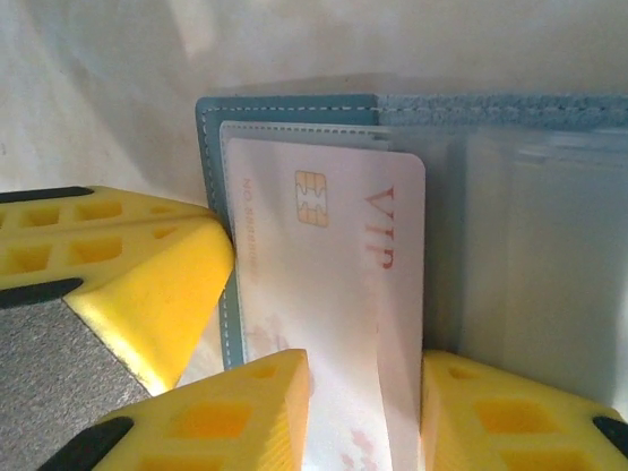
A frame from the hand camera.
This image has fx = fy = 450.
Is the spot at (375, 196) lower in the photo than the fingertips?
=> no
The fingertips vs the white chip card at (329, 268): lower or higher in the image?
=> lower
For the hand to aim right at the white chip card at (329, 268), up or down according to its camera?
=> up
